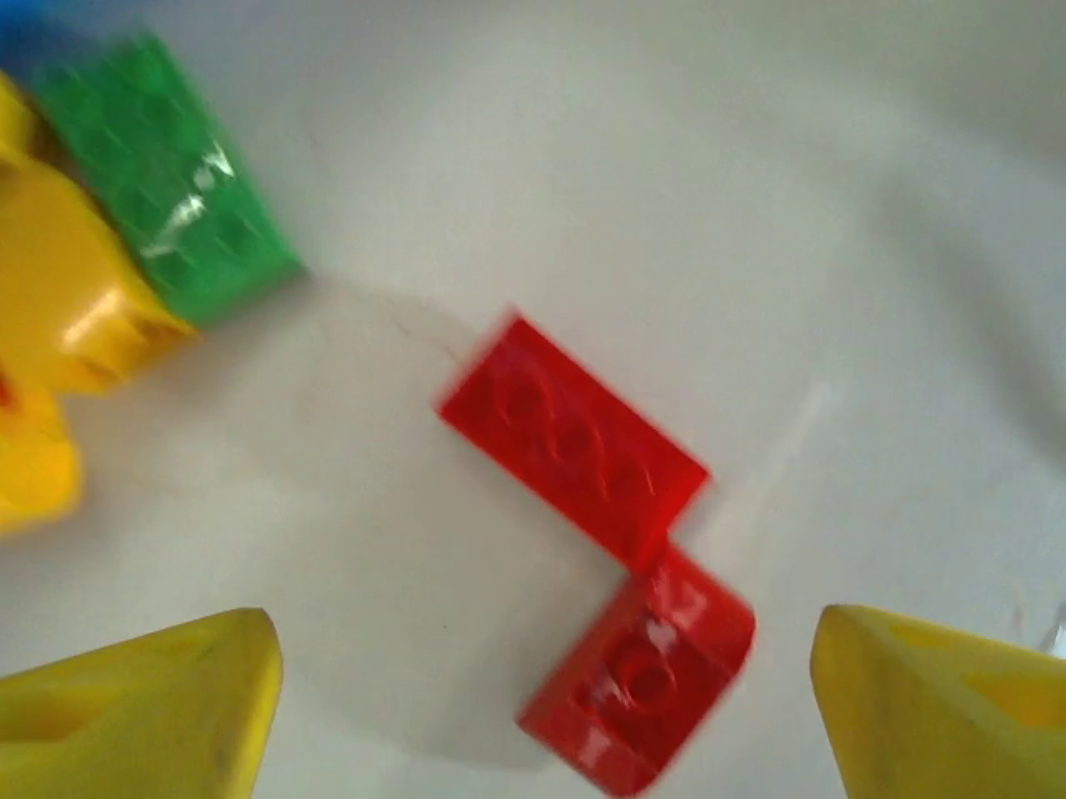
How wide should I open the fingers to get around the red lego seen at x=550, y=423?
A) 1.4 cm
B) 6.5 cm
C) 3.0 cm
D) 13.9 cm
C)
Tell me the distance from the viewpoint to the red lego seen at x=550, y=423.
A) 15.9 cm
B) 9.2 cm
A)
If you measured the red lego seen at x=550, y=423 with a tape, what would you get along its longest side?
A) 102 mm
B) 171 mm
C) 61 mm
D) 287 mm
C)
